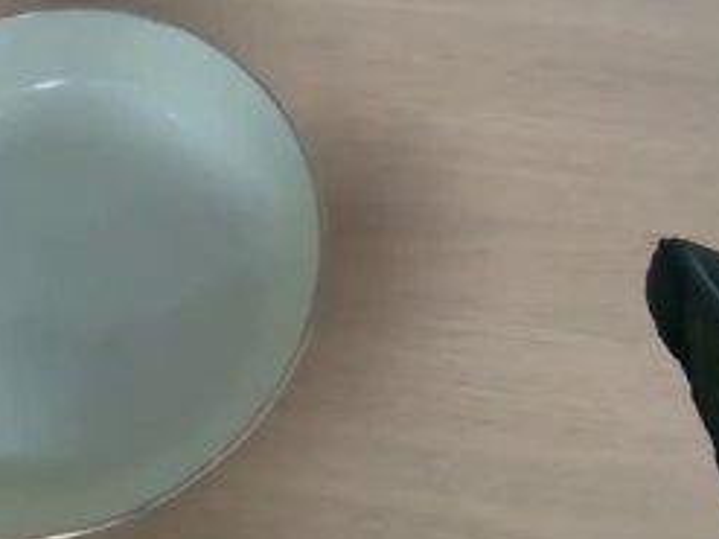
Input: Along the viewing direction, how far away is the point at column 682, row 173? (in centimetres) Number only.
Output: 25.2
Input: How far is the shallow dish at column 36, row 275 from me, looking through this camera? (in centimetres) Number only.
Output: 22.9
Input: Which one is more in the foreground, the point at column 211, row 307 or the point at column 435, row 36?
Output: point at column 211, row 307
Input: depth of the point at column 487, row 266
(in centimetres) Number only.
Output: 23.8
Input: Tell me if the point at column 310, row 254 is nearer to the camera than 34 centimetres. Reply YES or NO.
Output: YES
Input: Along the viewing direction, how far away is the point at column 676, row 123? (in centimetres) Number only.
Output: 25.8
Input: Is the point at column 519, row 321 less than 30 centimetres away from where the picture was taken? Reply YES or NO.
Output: YES
